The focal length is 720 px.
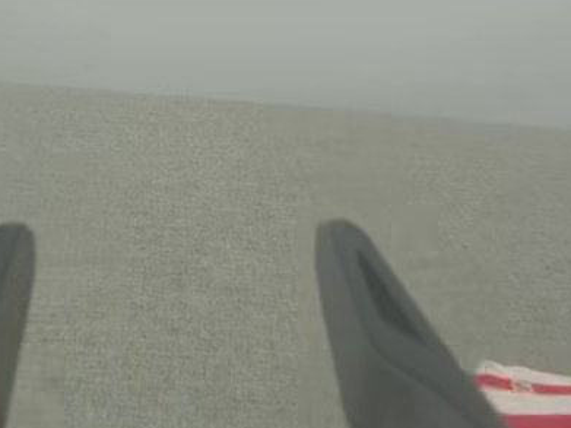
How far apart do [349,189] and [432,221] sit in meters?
0.042

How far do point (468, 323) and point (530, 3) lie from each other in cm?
37.4

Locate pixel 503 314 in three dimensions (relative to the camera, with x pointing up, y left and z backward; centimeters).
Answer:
(-3.9, -8.4, -29.0)

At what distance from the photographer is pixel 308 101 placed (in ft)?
1.975

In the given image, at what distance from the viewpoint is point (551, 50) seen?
0.596 m

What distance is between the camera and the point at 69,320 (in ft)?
0.832

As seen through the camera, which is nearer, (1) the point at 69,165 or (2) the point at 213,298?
(2) the point at 213,298

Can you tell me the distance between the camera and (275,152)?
37.8cm

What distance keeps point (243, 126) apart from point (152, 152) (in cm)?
6.1

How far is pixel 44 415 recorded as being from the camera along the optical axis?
0.723 ft

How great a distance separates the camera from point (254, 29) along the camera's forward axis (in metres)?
0.563

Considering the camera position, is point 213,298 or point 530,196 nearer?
point 213,298

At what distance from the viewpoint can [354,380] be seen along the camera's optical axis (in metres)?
0.089

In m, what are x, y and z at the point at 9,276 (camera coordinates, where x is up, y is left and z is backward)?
(-0.008, 0.035, -0.088)

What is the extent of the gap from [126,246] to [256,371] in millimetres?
81

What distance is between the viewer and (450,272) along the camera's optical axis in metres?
0.307

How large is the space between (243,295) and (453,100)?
1.288ft

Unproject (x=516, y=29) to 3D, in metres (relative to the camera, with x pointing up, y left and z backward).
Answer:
(0.146, -0.181, -0.584)

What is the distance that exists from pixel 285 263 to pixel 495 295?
0.280 ft

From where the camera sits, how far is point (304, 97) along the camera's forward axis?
0.600 meters
